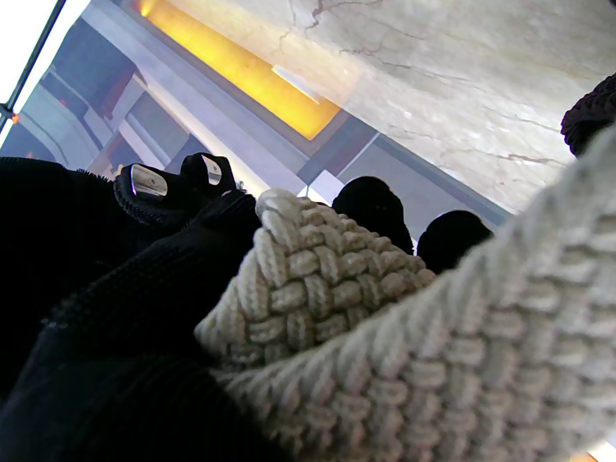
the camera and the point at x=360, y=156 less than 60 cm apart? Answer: Yep.
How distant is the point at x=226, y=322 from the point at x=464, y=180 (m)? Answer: Approximately 0.398 m.
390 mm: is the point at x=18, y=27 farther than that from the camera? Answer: Yep.
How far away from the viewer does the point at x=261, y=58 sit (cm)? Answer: Looks like 60.8 cm.
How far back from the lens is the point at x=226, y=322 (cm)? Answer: 6.4 cm, roughly.
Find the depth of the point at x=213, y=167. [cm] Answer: The depth is 13.8 cm.
